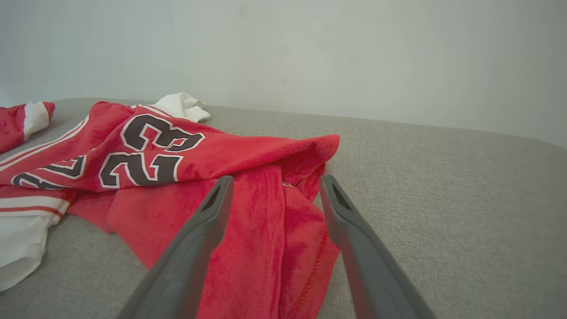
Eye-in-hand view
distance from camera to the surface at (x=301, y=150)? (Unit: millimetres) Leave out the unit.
184
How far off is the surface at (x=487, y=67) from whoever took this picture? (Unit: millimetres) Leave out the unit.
404
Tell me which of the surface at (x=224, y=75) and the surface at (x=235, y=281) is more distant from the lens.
surface at (x=224, y=75)
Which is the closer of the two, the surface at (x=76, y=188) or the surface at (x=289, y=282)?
surface at (x=289, y=282)
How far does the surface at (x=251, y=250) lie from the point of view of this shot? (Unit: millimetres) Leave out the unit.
151
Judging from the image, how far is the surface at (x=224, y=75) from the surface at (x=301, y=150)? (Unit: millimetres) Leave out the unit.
455
